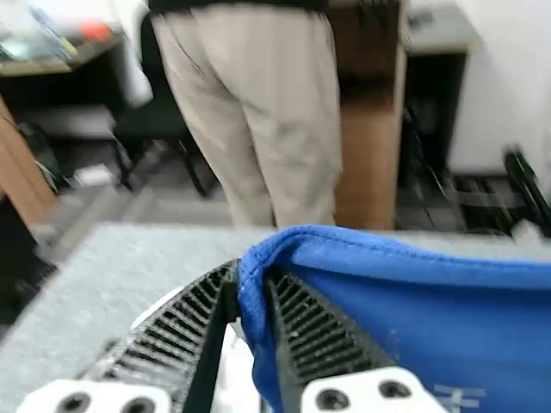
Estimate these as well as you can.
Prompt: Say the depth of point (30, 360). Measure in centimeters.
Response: Close to 55.4 cm.

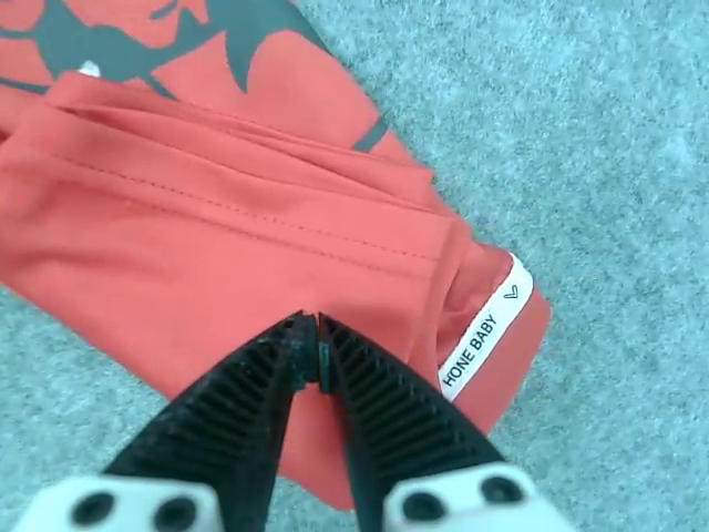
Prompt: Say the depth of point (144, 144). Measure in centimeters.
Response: Close to 13.8 cm.

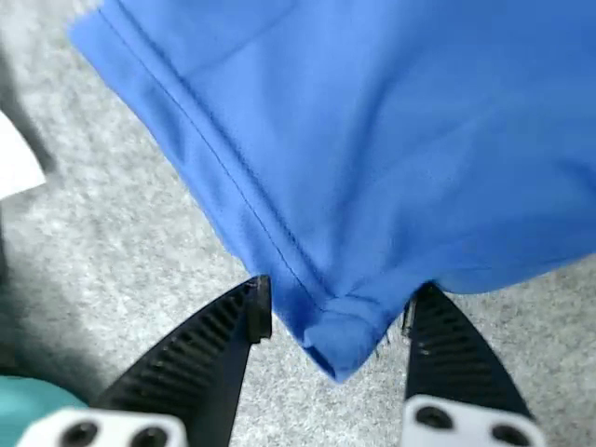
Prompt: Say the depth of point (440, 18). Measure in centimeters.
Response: Close to 13.0 cm.

